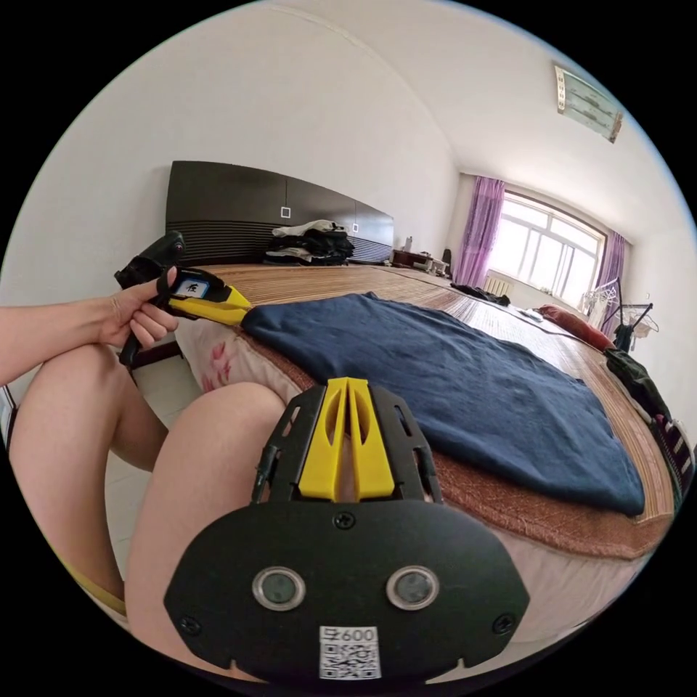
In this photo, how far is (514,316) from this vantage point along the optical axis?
99.1cm

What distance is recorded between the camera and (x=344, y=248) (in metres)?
1.130

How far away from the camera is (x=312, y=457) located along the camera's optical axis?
69 millimetres

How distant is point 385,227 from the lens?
85.14 inches

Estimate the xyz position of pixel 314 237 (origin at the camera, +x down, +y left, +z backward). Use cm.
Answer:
(-65.8, 18.5, -100.1)

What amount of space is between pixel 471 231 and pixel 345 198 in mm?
3418

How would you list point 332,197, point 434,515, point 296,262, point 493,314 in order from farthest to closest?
point 332,197 > point 296,262 > point 493,314 > point 434,515

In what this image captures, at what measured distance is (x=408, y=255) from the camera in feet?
8.264

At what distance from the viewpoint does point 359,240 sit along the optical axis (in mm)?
1910

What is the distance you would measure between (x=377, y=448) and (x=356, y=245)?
2153 millimetres

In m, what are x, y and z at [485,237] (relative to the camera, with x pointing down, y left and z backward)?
(-2.503, -2.852, -3.230)

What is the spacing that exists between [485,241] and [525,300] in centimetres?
150.6

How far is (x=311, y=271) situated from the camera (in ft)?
3.004

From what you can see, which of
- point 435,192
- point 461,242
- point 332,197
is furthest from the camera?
point 461,242

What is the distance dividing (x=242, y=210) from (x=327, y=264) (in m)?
0.682

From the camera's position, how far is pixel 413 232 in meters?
2.731

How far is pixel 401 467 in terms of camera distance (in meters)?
0.064

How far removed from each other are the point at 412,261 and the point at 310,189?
1.708m

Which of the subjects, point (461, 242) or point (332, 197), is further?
point (461, 242)

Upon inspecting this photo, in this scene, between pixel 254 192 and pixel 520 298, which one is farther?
pixel 520 298

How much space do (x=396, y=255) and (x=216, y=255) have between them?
230.8cm

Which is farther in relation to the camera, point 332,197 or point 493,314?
point 332,197

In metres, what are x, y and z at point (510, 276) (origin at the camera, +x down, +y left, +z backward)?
(-1.716, -3.465, -3.322)
